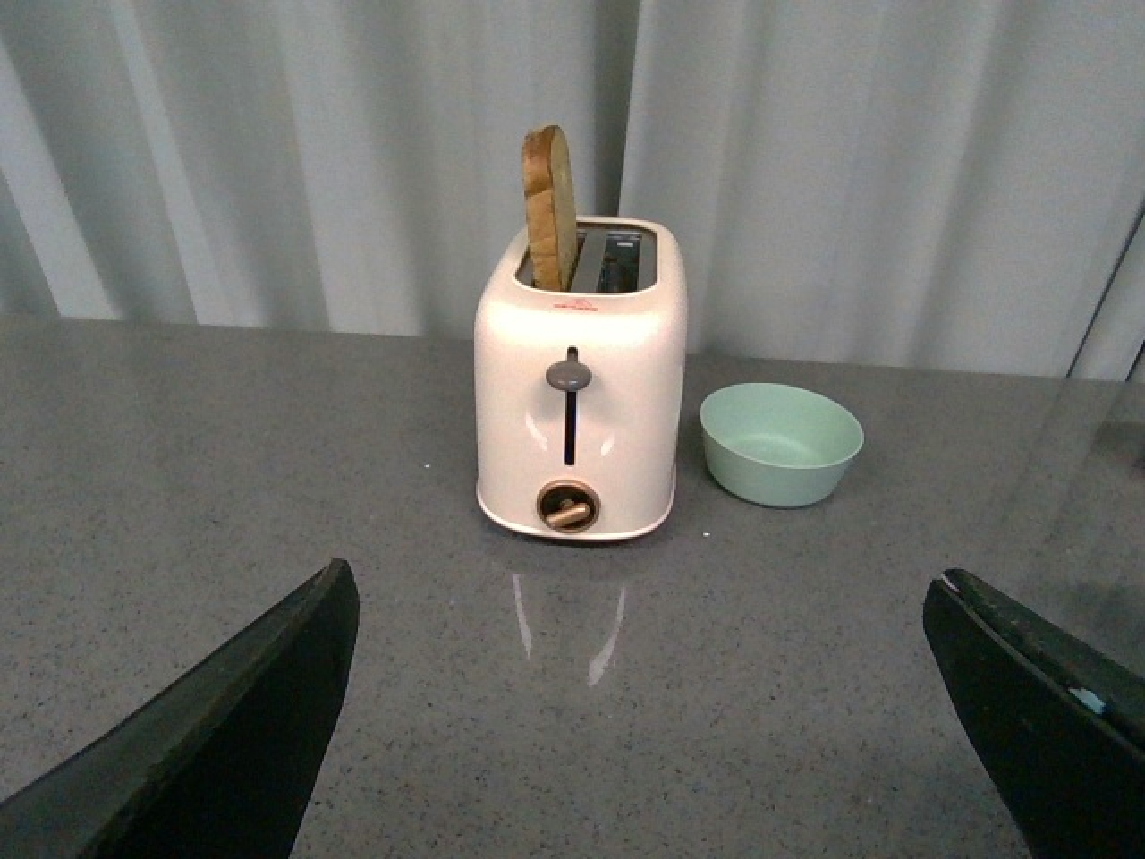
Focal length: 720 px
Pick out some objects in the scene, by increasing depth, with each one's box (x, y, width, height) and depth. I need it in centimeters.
1. white toaster: [474, 217, 213, 323]; 39.6 cm
2. bread slice: [522, 125, 56, 167]; 42.4 cm
3. green bowl: [700, 383, 164, 125]; 58.6 cm

